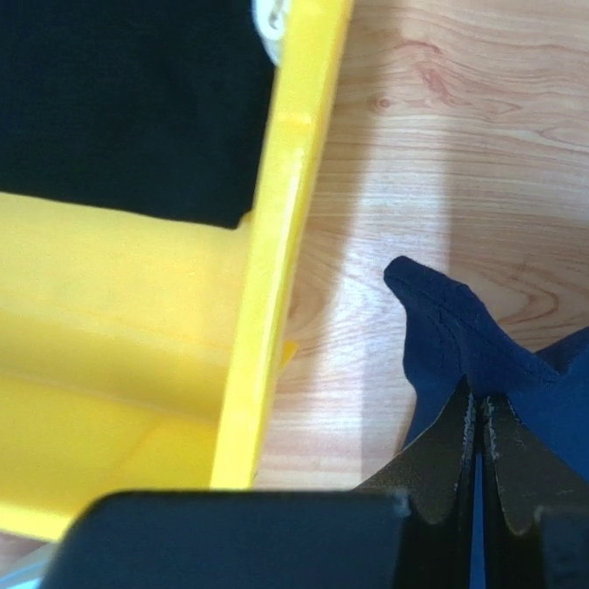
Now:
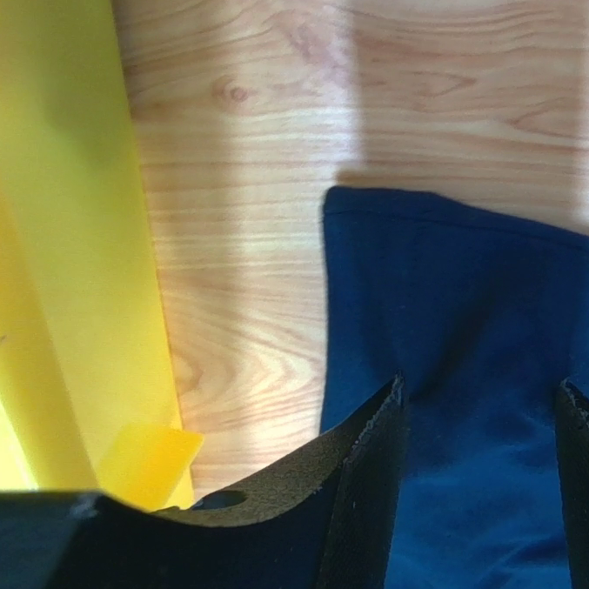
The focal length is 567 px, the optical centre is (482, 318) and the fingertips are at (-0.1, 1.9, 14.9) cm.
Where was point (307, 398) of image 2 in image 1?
[374, 328]
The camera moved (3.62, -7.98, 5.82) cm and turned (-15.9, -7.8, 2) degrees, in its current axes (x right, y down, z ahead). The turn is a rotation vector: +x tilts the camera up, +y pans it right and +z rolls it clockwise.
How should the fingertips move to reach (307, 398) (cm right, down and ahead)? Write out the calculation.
In image 1: (374, 328)
Lens distortion: small
With the camera's turn undone = (374, 328) rotated by (15.9, 7.8, -2) degrees = (448, 171)
Disparity in y = 171 - 398 = -227 px
Pixels from centre = 171 - 318 = -147 px
Depth = (focal length * move down - pixels from centre * move ahead) / disparity = (567 * (-7.98) - (-147) * 5.82) / (-227) = (-4524.66 - (-855.54)) / (-227) = -3669.12 / (-227) = 16.2 cm
Right of the camera = (x - centre x) * depth / focal length = (307 - 482) * 16.2 / 567 = -5.0 cm
Down from the camera = (y - centre y) * depth / focal length = (398 - 318) * 16.2 / 567 = 2.3 cm
From the fingertips = (right, down, depth) - fingertips = (-5.0, 2.3, 16.2) - (-0.1, 1.9, 14.9) = (-4.9, 0.4, 1.3) cm
Would the fingertips close on that exact spot? maybe
